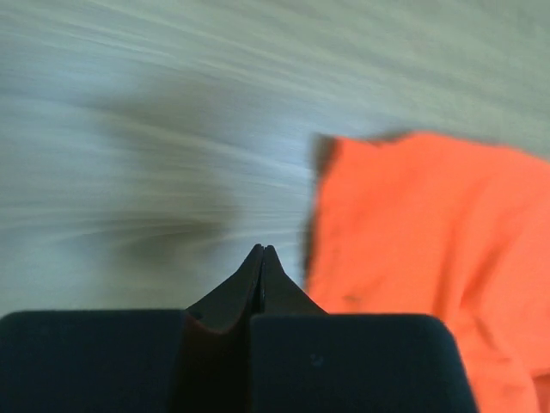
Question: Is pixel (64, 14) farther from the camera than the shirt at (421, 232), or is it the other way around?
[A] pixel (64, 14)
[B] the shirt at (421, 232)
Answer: [B] the shirt at (421, 232)

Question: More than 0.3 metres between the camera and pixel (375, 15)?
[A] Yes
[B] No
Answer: [B] No

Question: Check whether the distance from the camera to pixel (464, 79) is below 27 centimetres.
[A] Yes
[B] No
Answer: [A] Yes

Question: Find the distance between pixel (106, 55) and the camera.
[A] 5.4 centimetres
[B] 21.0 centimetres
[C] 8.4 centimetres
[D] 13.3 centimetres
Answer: [D] 13.3 centimetres

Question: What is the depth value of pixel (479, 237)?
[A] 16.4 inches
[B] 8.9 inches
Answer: [B] 8.9 inches

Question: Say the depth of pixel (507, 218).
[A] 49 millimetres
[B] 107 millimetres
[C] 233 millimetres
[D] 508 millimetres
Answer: [C] 233 millimetres

